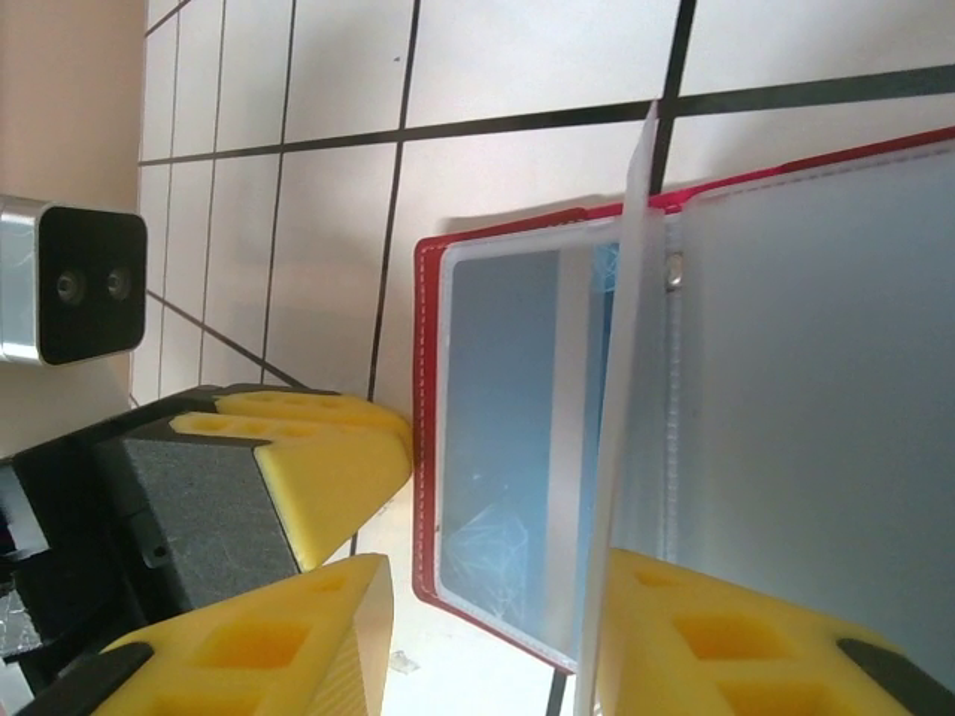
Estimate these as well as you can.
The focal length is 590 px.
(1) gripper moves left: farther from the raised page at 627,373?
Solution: yep
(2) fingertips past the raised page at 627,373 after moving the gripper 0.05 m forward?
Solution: yep
